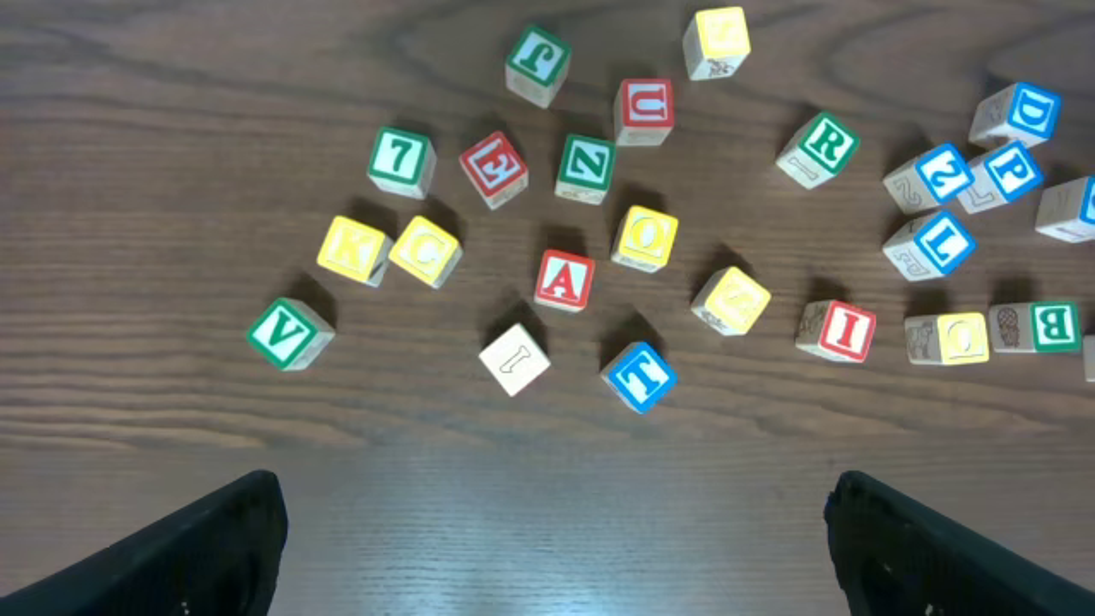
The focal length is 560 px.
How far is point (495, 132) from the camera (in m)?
0.32
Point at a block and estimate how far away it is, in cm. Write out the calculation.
Location: (291, 334)
Edge pixels: (267, 360), (312, 310)
Apparent span = sqrt((312 - 267)^2 + (360 - 310)^2) = 67 px
Actual span ≈ 3.5 cm
Distance from the camera = focal length * actual span / apparent span = 560 * 3.5 / 67 = 29.3 cm
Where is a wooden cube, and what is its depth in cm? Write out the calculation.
Location: (716, 35)
Edge pixels: (683, 49), (749, 38)
Apparent span = sqrt((749 - 683)^2 + (49 - 38)^2) = 67 px
Actual span ≈ 4.0 cm
Distance from the camera = focal length * actual span / apparent span = 560 * 4.0 / 67 = 33.4 cm
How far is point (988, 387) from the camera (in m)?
0.36
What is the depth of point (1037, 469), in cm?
35.7
